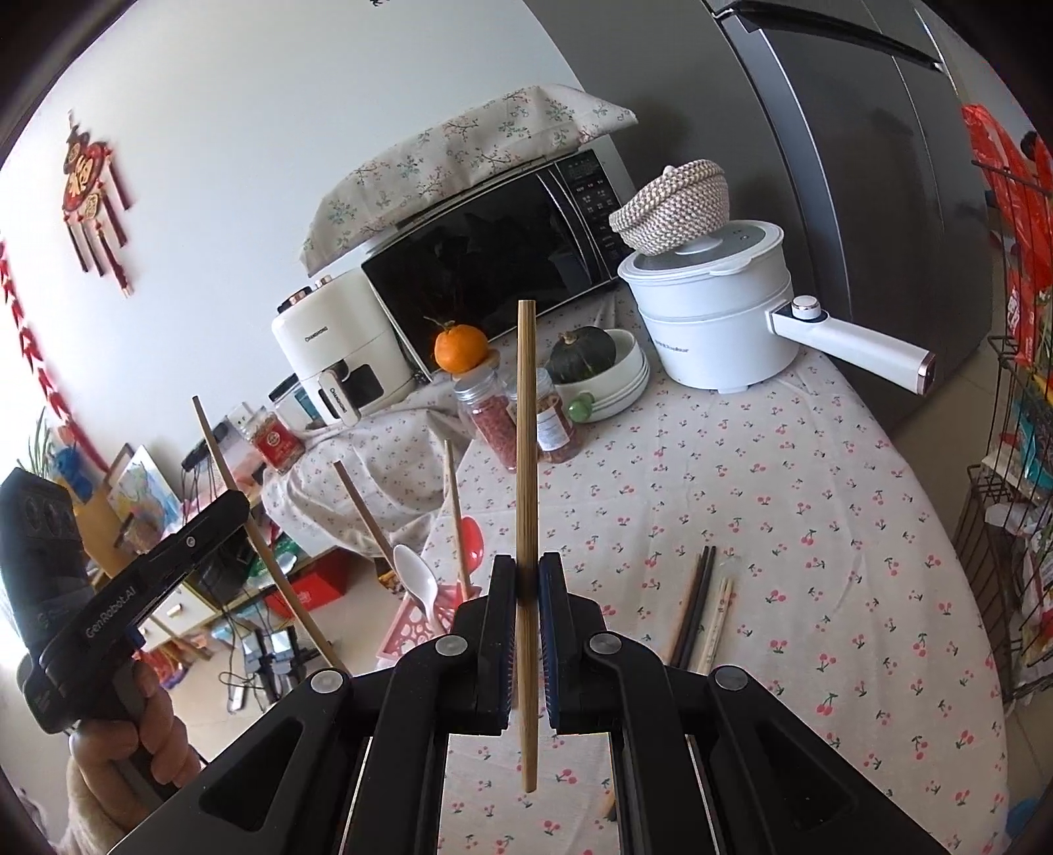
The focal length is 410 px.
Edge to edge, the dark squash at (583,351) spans 10.1 cm.
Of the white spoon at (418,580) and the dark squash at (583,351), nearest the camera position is the white spoon.
